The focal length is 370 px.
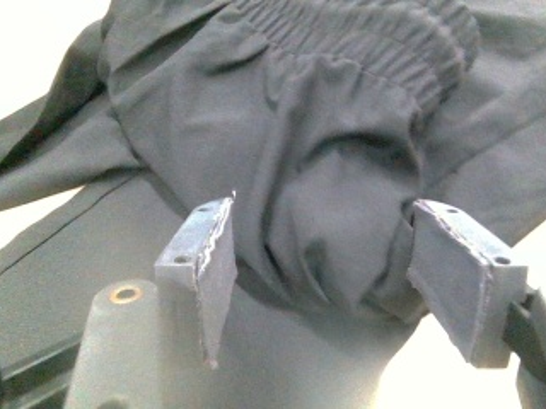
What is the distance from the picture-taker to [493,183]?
6.02 inches

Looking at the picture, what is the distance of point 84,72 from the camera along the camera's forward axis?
8.60 inches

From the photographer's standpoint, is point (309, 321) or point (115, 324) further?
point (309, 321)

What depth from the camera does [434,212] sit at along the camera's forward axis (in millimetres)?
90

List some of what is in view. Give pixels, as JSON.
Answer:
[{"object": "elastic waistband", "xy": [357, 38]}]

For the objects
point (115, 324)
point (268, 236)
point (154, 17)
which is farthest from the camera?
point (154, 17)

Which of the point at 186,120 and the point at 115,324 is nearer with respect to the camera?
the point at 115,324

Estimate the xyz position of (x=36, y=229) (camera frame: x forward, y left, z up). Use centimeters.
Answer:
(19.3, 11.9, -1.3)

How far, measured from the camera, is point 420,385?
0.444ft

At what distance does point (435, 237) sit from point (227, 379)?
0.303 feet

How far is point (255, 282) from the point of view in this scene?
16.3 centimetres

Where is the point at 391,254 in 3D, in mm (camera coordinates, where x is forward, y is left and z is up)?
(107, -35, -15)

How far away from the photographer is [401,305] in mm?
114

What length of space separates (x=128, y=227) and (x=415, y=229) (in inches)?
5.47

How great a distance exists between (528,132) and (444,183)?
0.05m

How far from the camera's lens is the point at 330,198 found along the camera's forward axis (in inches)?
4.76

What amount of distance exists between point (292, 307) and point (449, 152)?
0.10 m

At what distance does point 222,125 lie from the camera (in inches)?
6.42
